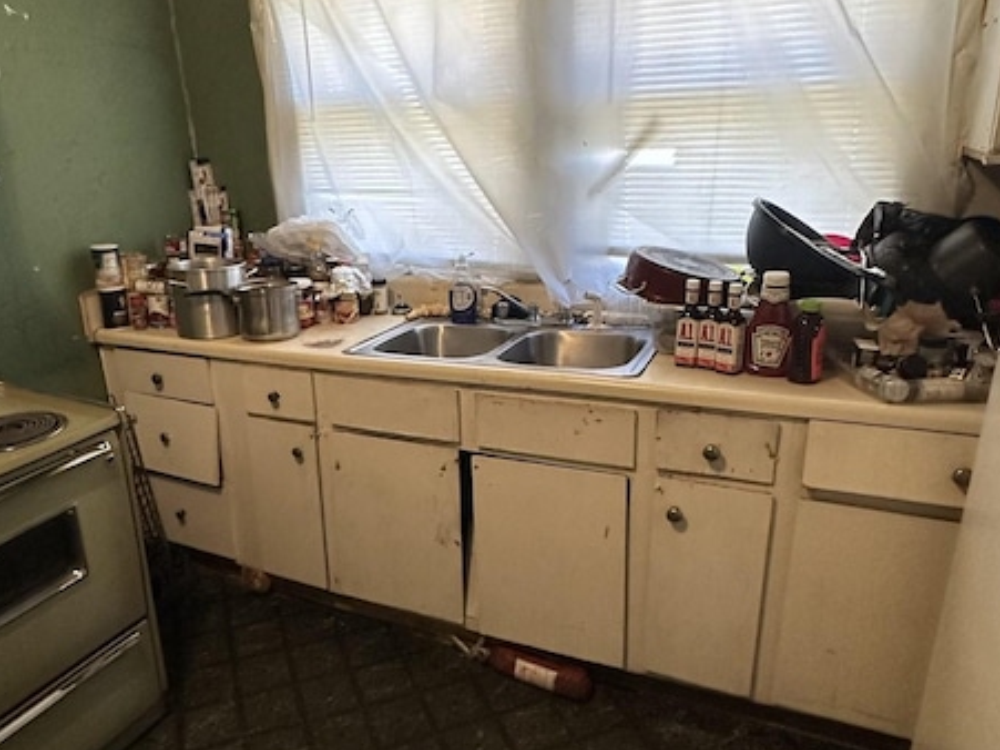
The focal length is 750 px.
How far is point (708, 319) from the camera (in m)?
1.724
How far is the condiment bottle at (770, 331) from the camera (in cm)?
162.8
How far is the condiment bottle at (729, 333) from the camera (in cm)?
168.6
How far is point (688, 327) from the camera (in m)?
1.758
